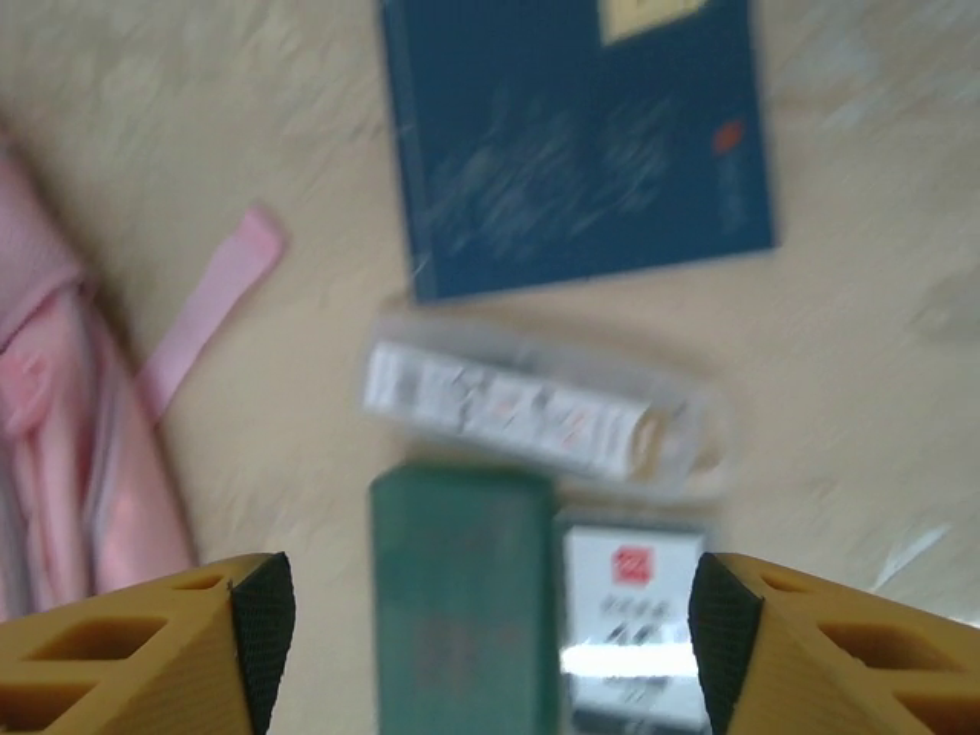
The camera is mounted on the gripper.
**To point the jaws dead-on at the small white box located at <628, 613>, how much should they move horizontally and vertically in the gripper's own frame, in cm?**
4.8 cm right and 9.9 cm down

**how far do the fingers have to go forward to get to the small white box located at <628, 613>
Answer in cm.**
8.0 cm

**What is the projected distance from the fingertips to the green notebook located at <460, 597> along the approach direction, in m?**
0.094 m

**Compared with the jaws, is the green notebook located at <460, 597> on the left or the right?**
left

